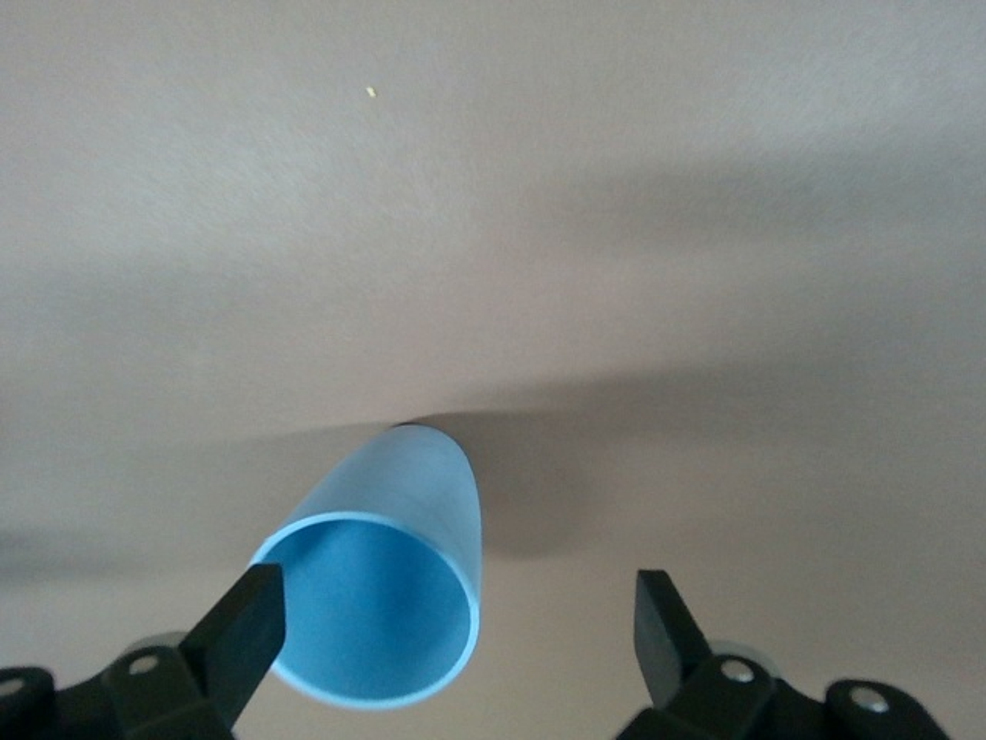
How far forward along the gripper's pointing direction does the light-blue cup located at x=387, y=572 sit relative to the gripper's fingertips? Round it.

4 inches

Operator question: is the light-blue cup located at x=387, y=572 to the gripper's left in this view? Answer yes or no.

yes

